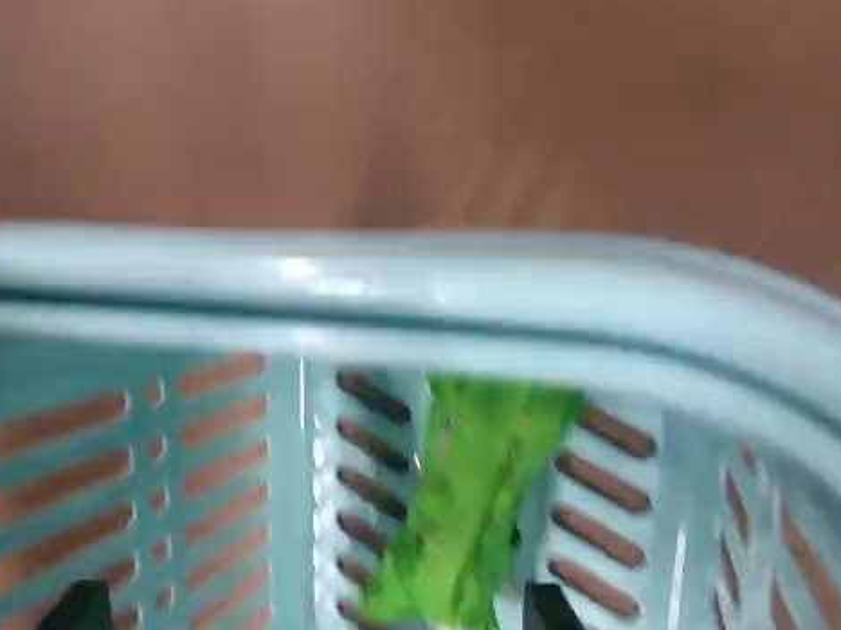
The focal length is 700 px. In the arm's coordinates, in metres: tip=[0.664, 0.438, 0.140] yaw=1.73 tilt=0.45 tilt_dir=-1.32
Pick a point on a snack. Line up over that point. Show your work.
Snack: pixel (467, 494)
Where the gripper would land: (464, 458)
Gap right in the image ≈ 0.002 m
Gap up in the image ≈ -0.013 m
Image right, in the arm's axes = (cos(yaw), sin(yaw)) = (cos(1.73), sin(1.73)) = (-0.159, 0.987)
Image up, in the arm's axes = (-sin(yaw), cos(yaw)) = (-0.987, -0.159)
Move = gap right · image right + gap up · image up = 0.002 · (-0.159, 0.987) + (-0.013) · (-0.987, -0.159) = (0.013, 0.004) m
Target = tip + move = (0.664, 0.438) + (0.013, 0.004) = (0.677, 0.442) m
Distance to move = √(0.013² + 0.004²) = 0.014 m
Lined up to begin with (within 0.02 m)? 0.014 < 0.02, so yes
